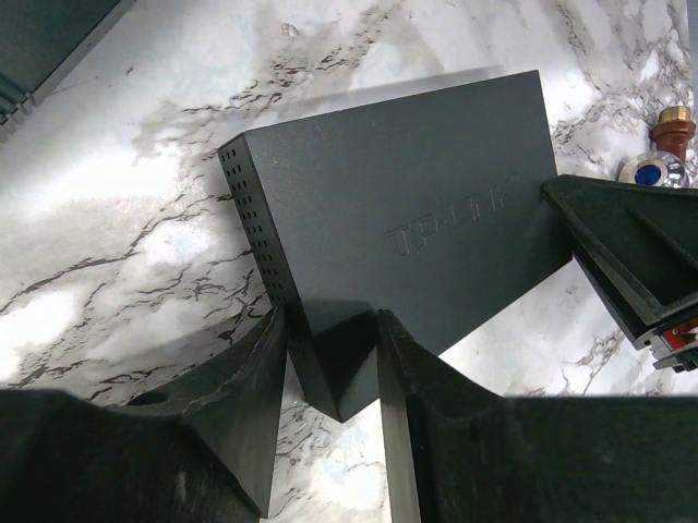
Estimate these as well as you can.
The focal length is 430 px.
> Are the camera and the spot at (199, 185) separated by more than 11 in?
No
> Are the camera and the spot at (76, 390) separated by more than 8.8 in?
No
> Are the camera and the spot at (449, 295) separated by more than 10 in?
No
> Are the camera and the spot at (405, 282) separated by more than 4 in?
Yes
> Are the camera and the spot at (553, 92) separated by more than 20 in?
No
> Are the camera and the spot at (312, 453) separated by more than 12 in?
No
